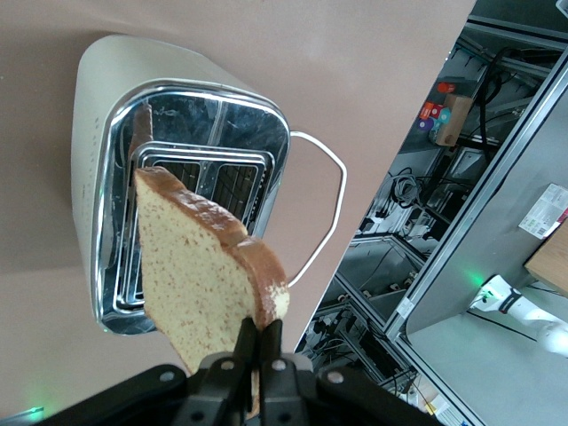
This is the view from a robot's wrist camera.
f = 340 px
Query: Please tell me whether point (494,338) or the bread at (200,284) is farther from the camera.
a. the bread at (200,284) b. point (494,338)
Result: b
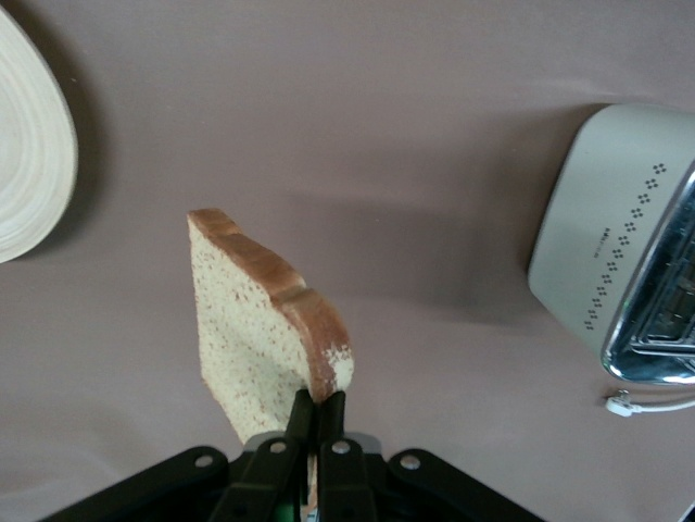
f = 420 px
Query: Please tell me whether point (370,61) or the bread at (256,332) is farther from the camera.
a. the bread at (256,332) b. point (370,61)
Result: b
